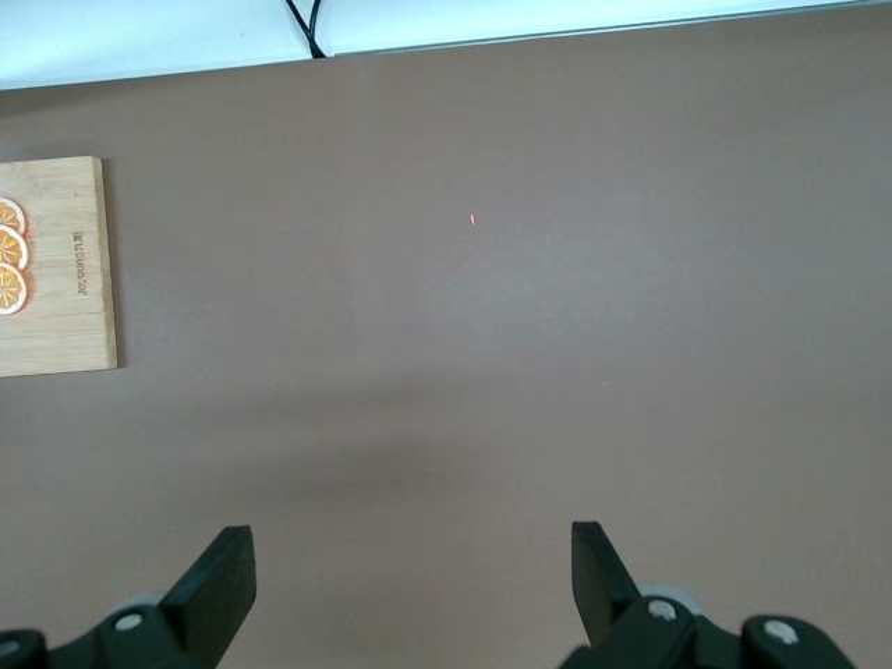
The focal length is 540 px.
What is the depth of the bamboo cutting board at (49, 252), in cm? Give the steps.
Actual size ≈ 23.4 cm
Edge pixels: (43, 161), (59, 371)
Apparent size = √((59 − 43)² + (371 − 161)²) = 211 px
Distance = focal length × actual size / apparent size = 540 × 23.4 / 211 = 59.9 cm
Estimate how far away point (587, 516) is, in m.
0.597
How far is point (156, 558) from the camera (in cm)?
62.0
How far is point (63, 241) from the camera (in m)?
0.596
